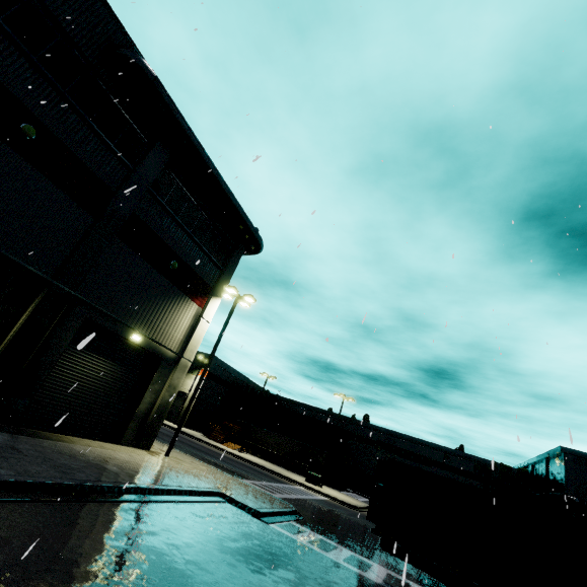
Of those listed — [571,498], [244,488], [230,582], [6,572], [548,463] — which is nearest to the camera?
[6,572]

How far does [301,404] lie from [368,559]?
52280 millimetres

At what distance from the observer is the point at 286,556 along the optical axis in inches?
395

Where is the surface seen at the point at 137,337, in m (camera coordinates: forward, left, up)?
(15.42, 7.54, -2.09)

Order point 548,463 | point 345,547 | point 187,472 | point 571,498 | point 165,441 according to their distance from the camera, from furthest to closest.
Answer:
1. point 548,463
2. point 571,498
3. point 165,441
4. point 187,472
5. point 345,547

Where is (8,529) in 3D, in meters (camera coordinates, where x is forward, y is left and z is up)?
(5.61, 4.99, -4.12)

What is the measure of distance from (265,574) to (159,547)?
8.92 feet

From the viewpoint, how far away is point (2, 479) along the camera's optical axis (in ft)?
22.0

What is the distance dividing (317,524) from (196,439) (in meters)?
24.9

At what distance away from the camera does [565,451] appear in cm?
4837

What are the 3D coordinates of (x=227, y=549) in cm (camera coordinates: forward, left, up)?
(866, 176, -676)

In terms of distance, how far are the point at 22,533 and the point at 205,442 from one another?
113 feet

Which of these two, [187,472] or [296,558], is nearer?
[296,558]

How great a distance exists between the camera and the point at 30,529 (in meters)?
5.89

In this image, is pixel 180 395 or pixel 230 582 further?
pixel 180 395

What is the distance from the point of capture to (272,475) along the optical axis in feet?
102

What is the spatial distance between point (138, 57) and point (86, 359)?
501 inches

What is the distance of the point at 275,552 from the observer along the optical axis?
999 cm

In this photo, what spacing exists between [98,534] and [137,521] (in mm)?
1610

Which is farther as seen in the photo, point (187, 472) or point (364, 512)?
point (364, 512)

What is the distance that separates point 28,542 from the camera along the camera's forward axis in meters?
5.48

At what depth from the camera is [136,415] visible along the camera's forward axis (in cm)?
1614

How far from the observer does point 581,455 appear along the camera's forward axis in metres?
47.6
